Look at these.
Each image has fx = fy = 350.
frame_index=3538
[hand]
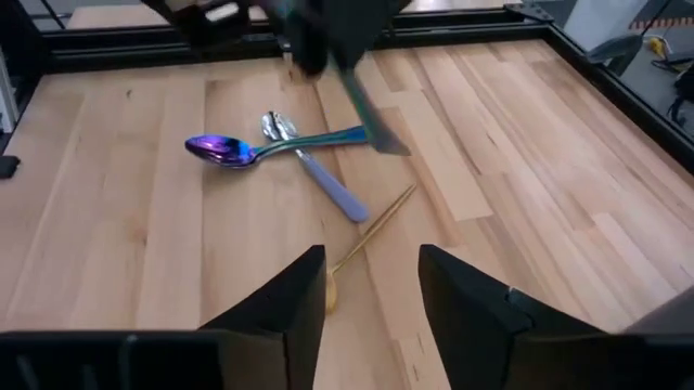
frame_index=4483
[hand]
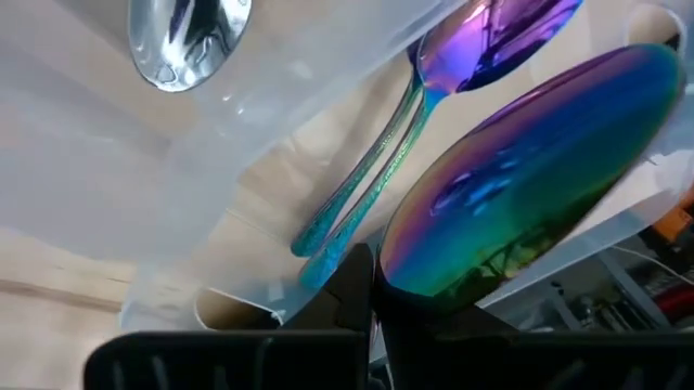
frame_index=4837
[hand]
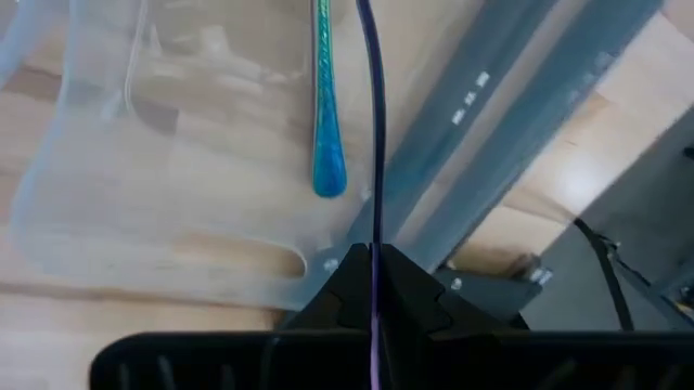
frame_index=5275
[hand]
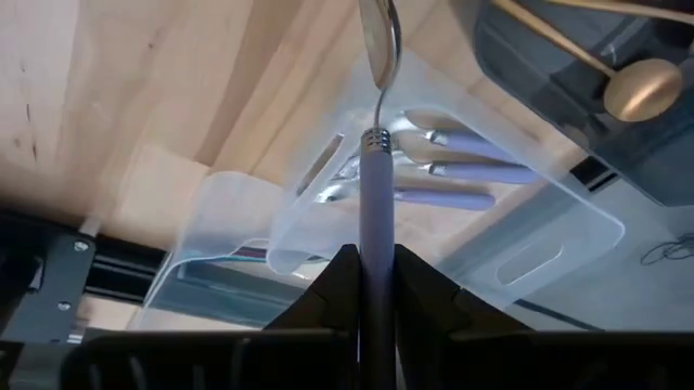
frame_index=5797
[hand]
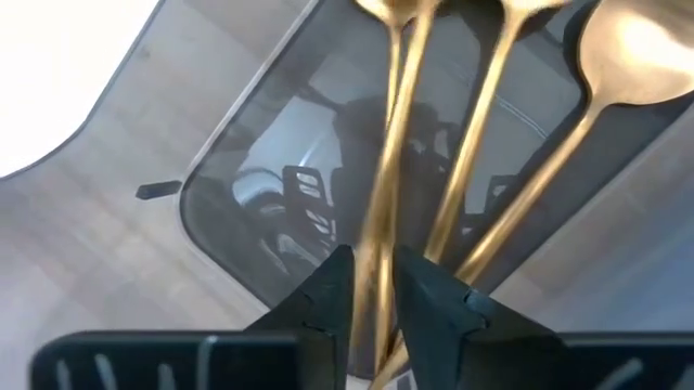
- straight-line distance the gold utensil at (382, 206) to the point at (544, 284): 64mm
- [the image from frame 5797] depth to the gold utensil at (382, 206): 127mm
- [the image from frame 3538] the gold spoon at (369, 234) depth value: 314mm
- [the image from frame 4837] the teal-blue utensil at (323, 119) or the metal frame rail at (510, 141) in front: the teal-blue utensil
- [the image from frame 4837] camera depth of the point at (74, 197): 173mm
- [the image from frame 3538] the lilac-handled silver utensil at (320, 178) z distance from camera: 349mm
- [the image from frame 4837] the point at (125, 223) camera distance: 189mm
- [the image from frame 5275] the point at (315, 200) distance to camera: 278mm
